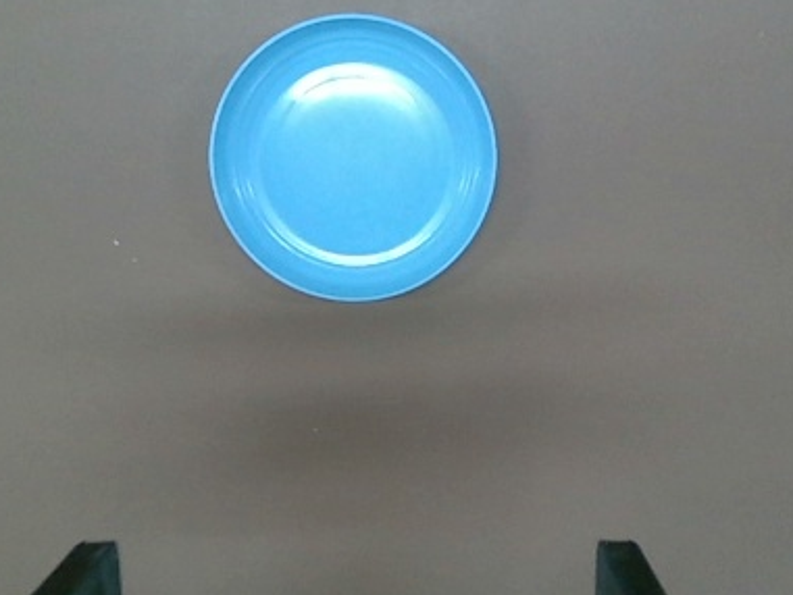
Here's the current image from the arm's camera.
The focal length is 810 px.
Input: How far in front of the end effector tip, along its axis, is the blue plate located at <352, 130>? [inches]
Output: 16.4
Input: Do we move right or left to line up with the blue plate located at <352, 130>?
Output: left
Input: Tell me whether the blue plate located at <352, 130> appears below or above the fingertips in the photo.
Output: above
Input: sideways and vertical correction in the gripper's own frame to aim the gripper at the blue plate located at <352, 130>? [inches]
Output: left: 1.3, up: 4.5
